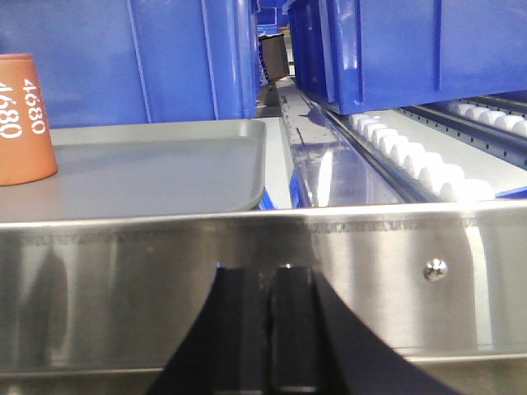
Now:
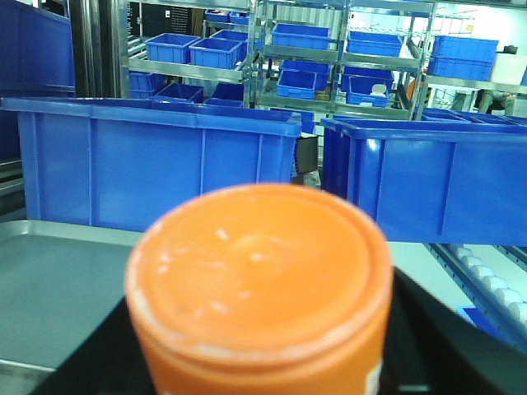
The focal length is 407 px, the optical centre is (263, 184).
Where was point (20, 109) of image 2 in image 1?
out of view
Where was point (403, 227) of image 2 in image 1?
[394, 90]
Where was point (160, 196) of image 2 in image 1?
[92, 81]
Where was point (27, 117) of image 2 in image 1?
out of view
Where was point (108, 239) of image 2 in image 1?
hidden
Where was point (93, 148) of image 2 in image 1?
out of view
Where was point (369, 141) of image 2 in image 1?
out of view
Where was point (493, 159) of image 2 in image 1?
out of view
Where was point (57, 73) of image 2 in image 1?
out of view
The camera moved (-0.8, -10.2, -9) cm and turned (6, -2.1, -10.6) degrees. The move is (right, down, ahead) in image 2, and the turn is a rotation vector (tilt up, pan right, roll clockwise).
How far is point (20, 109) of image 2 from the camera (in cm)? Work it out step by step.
In image 1: out of view, so can't triangulate
Depth by eye ≈ 48.4 cm
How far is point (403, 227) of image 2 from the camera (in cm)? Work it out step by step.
In image 1: (394, 90)
Lens distortion: small
With the camera's turn undone = (394, 90) rotated by (-6, 2.1, 10.6) degrees = (420, 160)
Disparity in y = 160 - 227 = -67 px
Pixels from centre = 160 - 184 = -24 px
Depth = (focal length * move down - pixels from centre * move ahead) / disparity = (407 * (-10.2) - (-24) * (-9)) / (-67) = (-4151.4 - 216) / (-67) = -4367.4 / (-67) = 65.2 cm
